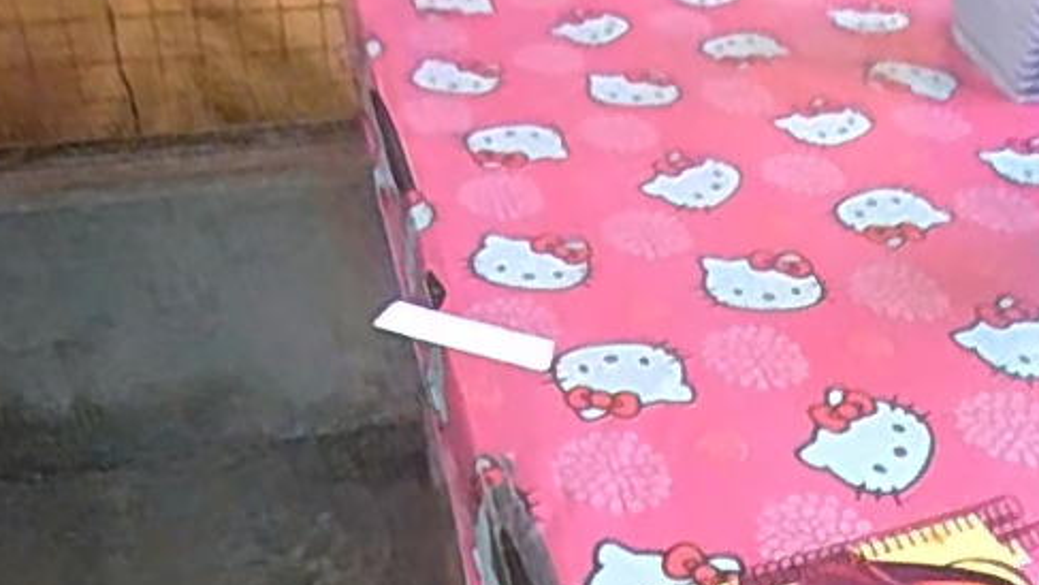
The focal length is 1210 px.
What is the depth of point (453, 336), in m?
0.74
